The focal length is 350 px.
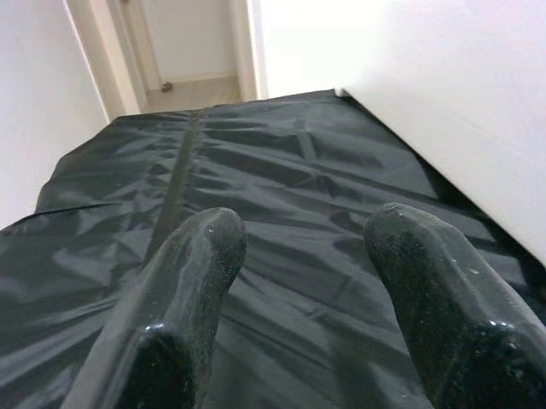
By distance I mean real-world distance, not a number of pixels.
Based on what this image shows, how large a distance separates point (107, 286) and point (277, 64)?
0.476 meters

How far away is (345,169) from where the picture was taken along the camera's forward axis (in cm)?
35.0

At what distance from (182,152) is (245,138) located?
0.080m

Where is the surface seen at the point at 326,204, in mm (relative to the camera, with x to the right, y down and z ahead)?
(45, -1, 299)

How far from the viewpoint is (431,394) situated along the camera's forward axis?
6.9 cm

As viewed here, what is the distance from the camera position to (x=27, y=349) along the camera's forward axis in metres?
0.181

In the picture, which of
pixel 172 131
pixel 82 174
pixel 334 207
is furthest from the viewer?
pixel 172 131

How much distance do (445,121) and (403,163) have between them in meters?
0.067

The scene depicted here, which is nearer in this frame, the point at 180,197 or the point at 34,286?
the point at 34,286

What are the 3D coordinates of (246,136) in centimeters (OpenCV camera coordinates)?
(-3.4, -8.7, 44.4)

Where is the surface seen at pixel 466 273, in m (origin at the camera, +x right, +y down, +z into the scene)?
(0.035, 0.012, 0.062)

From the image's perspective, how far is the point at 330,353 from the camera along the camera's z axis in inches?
6.95

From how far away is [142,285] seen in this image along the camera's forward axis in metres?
0.063

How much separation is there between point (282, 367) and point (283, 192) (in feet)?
0.575

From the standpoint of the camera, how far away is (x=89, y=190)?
1.098 ft

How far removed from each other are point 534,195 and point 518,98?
60 millimetres

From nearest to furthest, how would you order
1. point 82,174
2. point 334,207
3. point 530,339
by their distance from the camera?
point 530,339, point 334,207, point 82,174

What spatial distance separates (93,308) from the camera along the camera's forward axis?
205 millimetres

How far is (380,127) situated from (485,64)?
0.188 metres

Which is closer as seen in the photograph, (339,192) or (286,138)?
(339,192)

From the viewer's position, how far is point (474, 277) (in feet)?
0.202

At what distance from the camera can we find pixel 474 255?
0.217ft

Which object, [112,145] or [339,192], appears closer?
[339,192]
